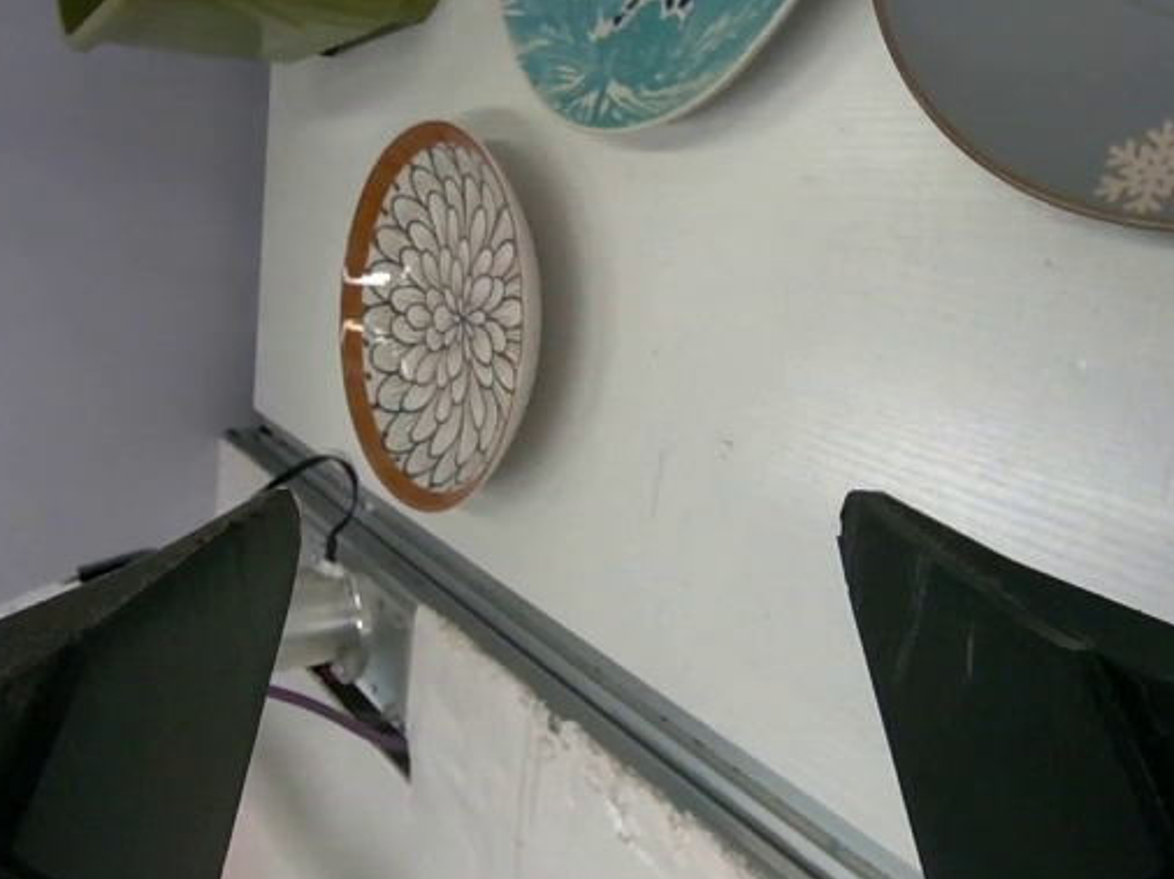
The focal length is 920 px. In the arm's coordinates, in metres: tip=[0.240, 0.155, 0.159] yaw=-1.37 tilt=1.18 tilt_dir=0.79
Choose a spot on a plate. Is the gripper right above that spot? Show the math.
Plate: pixel (439, 298)
Going straight down, the gripper lands at: (1065, 467)
Offset right in the image: about -0.333 m
Offset up in the image: about 0.080 m
Image right, in the arm's axes = (cos(yaw), sin(yaw)) = (cos(-1.37), sin(-1.37)) = (0.199, -0.980)
Image up, in the arm's axes = (-sin(yaw), cos(yaw)) = (0.980, 0.199)
Move = offset right * image right + offset up * image up = -0.333 * (0.199, -0.980) + 0.080 * (0.980, 0.199) = (0.012, 0.342) m
New position = tip + move = (0.240, 0.155) + (0.012, 0.342) = (0.252, 0.497) m
Distance to move = sqrt(0.012^2 + 0.342^2) = 0.342 m
Lined up (within 0.02 m)? 0.342 >= 0.02, so no
